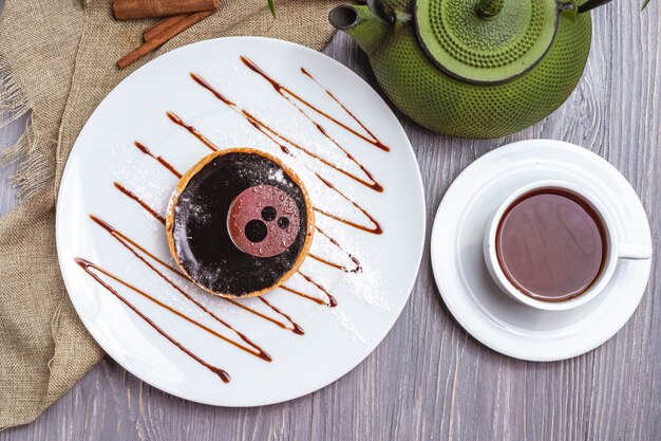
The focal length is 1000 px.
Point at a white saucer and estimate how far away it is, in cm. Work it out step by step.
Pixel: (477, 281)
Endpoints: (511, 144), (555, 360)
Size in the image = sqrt((555 - 511)^2 + (360 - 144)^2) = 220 px
Real size: about 15.3 cm
Depth = focal length * real size / size in the image = 1000 * 15.3 / 220 = 69.5 cm
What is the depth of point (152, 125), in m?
0.695
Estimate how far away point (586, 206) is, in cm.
67.2
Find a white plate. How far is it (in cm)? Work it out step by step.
Pixel: (155, 189)
Endpoints: (114, 91), (367, 351)
Size in the image = sqrt((367 - 114)^2 + (351 - 91)^2) = 363 px
Real size: about 25.1 cm
Depth = focal length * real size / size in the image = 1000 * 25.1 / 363 = 69.1 cm
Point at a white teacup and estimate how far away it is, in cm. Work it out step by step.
Pixel: (610, 250)
Endpoints: (484, 247), (650, 252)
Size in the image = sqrt((650 - 484)^2 + (252 - 247)^2) = 166 px
Real size: about 11.0 cm
Depth = focal length * real size / size in the image = 1000 * 11.0 / 166 = 66.3 cm
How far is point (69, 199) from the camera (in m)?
0.688
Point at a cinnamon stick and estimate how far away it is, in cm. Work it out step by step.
Pixel: (162, 38)
Endpoints: (117, 66), (212, 11)
Size in the image = sqrt((212 - 117)^2 + (66 - 11)^2) = 110 px
Real size: about 7.7 cm
Depth = focal length * real size / size in the image = 1000 * 7.7 / 110 = 70.0 cm
